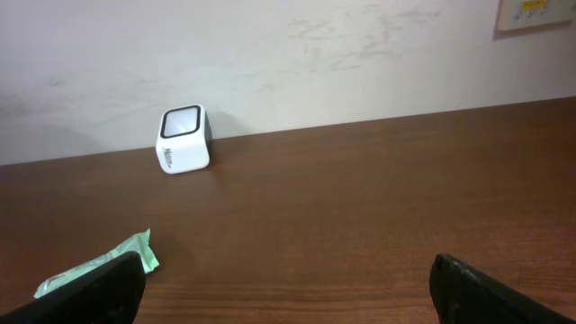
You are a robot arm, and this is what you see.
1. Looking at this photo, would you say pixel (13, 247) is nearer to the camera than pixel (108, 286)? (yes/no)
no
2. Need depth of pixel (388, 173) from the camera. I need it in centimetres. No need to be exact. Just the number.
44
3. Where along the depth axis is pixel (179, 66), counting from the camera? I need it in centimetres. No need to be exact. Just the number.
59
